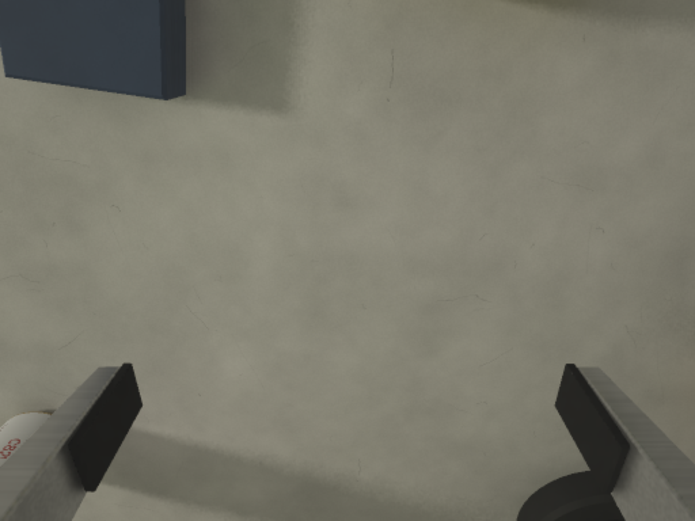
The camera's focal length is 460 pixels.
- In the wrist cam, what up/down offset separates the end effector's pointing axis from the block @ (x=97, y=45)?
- 3 in up.
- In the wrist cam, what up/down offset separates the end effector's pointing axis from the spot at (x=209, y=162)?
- 1 in up.
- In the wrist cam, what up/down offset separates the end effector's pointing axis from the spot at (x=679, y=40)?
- 3 in up.
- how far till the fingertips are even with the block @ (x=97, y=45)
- Approx. 4 in.
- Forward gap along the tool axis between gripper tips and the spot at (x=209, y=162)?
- Approx. 5 in.
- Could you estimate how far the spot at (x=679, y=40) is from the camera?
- Approx. 7 in.
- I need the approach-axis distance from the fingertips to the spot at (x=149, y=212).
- Approx. 5 in.
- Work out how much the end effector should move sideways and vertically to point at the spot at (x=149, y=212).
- 4 in to the left, 0 in up.
